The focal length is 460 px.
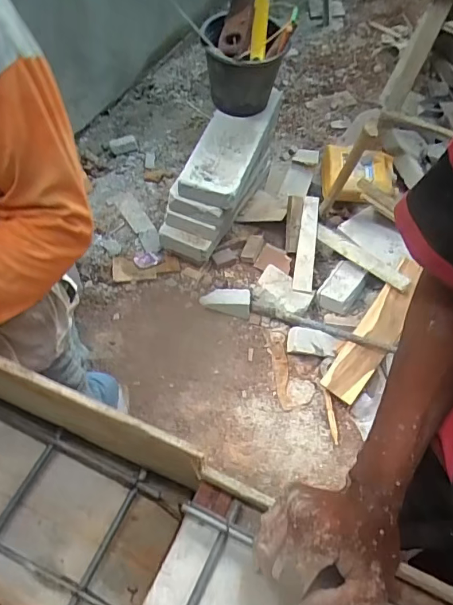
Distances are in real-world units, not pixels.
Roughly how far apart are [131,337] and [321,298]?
27.84 inches

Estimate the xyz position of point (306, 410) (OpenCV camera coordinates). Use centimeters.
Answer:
(26.1, 35.1, 148.9)

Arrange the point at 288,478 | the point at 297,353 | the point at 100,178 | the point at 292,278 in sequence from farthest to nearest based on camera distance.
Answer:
the point at 100,178 > the point at 292,278 > the point at 297,353 > the point at 288,478

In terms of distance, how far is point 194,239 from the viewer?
5.529 ft

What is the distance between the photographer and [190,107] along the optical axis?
258.0cm

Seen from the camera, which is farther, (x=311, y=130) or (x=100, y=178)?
(x=311, y=130)

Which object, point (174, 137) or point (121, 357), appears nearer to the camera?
point (121, 357)

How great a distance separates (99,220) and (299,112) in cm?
151.0

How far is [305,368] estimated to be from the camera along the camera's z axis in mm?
1559

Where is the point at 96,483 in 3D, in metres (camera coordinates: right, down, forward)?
(-0.166, 0.232, 0.585)

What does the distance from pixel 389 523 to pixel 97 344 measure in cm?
133.7

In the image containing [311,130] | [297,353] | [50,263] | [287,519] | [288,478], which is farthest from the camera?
[311,130]

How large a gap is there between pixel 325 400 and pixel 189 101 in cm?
195.8

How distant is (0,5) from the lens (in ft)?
1.381

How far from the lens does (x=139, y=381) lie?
152.6 cm

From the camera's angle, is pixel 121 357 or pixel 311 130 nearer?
pixel 121 357

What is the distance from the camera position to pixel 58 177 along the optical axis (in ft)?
1.633

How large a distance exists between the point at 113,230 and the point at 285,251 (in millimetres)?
708

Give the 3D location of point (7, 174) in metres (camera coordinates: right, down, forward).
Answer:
(-0.232, -0.135, 0.484)

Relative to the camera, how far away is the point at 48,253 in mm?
516

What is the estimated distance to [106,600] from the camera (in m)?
0.521

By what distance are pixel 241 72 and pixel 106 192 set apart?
754 mm

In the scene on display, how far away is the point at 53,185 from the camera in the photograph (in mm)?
499
